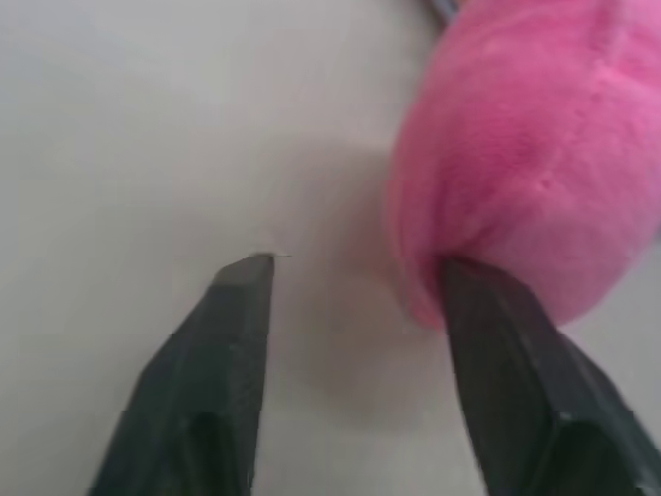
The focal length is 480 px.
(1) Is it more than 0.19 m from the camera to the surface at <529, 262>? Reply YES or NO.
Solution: NO
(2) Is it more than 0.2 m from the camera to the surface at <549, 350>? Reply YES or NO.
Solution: NO
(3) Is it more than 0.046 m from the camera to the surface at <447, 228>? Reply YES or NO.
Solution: YES
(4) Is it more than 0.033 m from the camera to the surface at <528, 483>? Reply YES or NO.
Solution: YES
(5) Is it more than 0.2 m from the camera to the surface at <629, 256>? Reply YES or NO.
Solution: NO
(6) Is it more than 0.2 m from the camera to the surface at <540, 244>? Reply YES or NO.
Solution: NO
